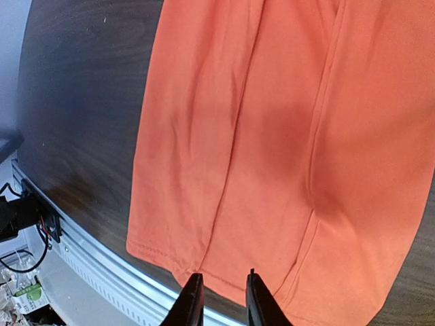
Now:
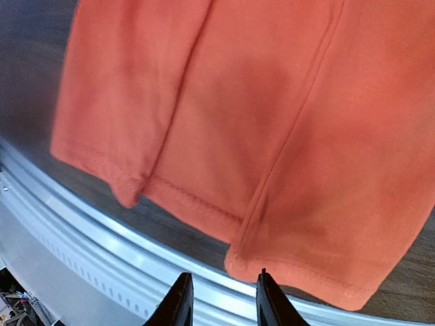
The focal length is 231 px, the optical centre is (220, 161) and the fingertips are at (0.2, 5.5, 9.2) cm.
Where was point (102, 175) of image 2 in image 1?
[166, 267]
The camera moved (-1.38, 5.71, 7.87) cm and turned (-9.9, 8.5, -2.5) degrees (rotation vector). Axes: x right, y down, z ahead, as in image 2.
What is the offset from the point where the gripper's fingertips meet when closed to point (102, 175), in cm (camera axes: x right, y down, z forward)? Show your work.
Same point in image 1: (166, 267)
Lens distortion: too large to triangulate
Depth ≈ 14.1 cm
Right of the camera ≈ -7.9 cm
Down from the camera ≈ 0.9 cm
Offset = (right, down, depth) - fingertips = (-7.9, 0.9, 14.1) - (0.2, 5.5, 9.2) = (-8.1, -4.6, 4.9) cm
Would the fingertips close on that exact spot? no
